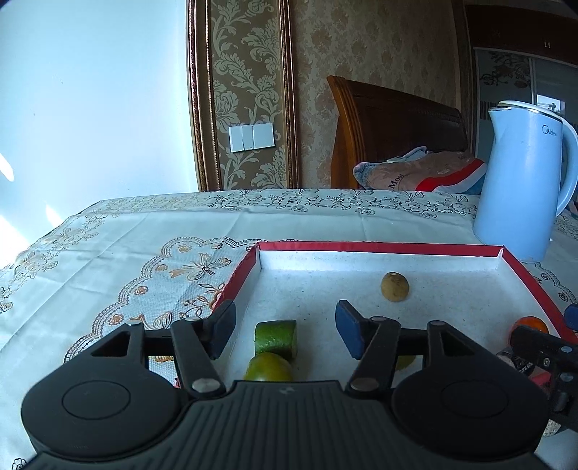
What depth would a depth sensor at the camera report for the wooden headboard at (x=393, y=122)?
50.3 in

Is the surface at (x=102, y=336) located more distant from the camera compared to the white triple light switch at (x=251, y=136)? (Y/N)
N

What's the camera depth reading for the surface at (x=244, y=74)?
31.3 in

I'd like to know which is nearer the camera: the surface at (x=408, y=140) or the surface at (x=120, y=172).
the surface at (x=120, y=172)

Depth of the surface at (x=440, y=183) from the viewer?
38.8 in

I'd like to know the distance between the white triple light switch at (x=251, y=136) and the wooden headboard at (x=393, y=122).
33.3 in

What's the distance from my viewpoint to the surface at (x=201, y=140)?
31.2 in

